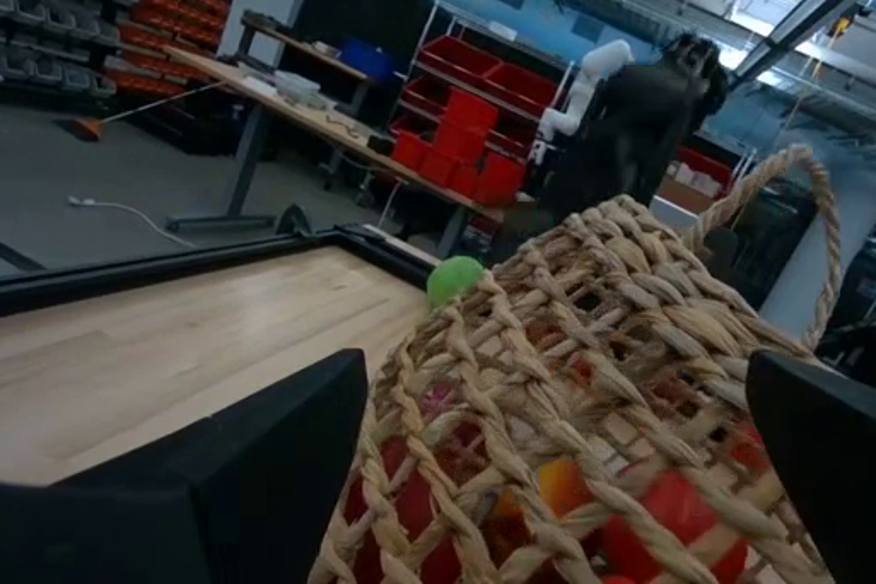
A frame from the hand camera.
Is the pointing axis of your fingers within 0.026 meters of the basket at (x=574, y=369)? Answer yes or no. No
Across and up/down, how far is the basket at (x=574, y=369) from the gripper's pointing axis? 0.010 meters to the right, 0.041 meters down
